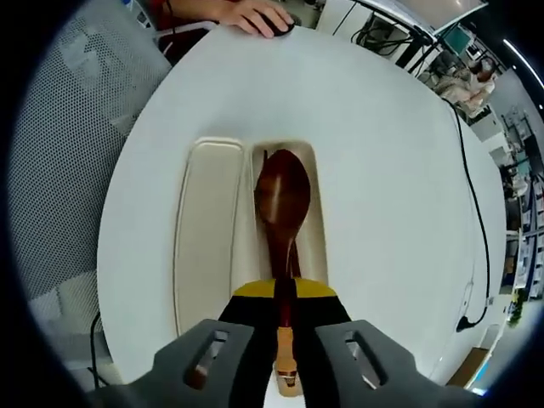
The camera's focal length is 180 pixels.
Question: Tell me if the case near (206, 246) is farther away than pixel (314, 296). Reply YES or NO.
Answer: YES

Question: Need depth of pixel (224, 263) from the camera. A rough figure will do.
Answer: 0.13 m

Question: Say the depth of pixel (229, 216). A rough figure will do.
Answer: 0.14 m

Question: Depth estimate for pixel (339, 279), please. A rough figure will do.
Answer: 0.14 m

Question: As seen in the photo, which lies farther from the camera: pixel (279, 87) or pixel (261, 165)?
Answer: Pixel (279, 87)

